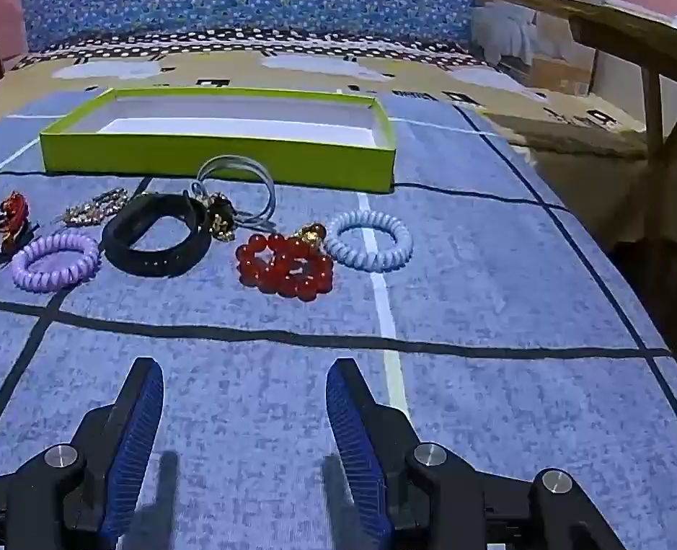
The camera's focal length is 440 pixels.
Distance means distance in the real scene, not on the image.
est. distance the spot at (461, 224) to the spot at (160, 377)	23.0 cm
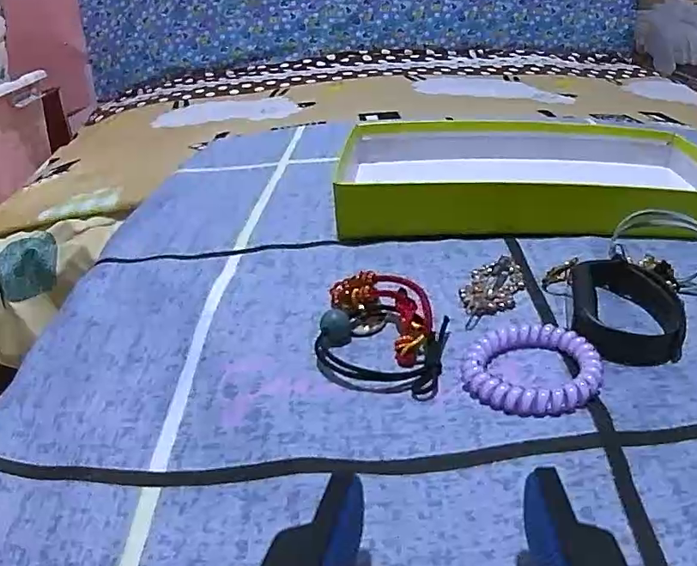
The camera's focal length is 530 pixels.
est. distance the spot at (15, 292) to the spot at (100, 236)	14.2 cm
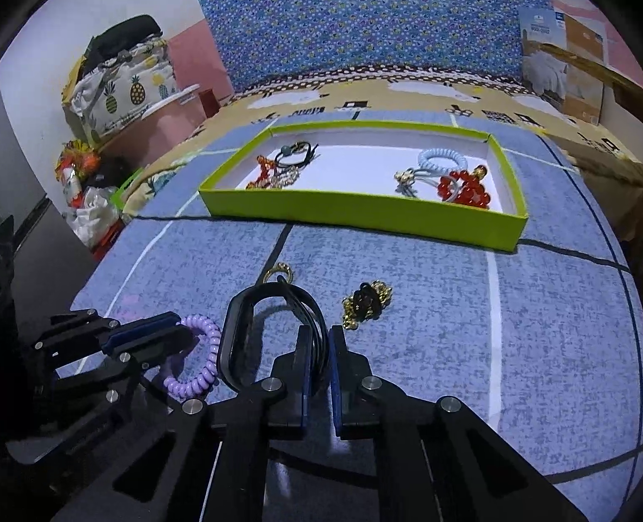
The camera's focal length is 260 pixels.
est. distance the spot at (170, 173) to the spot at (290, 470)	71.7 cm
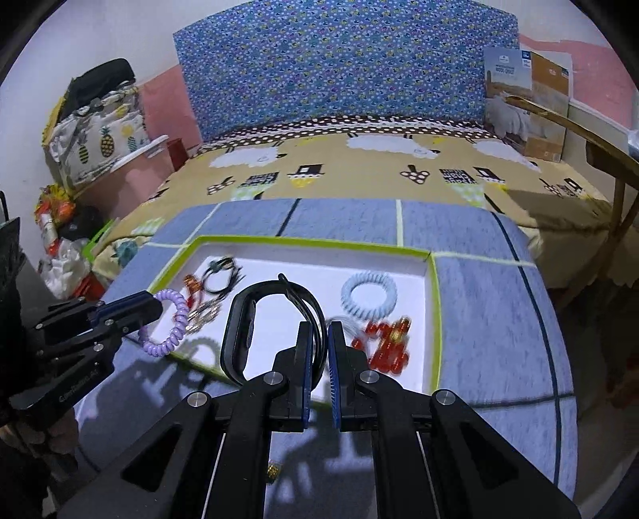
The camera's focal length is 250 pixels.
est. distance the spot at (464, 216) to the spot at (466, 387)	24.4 cm
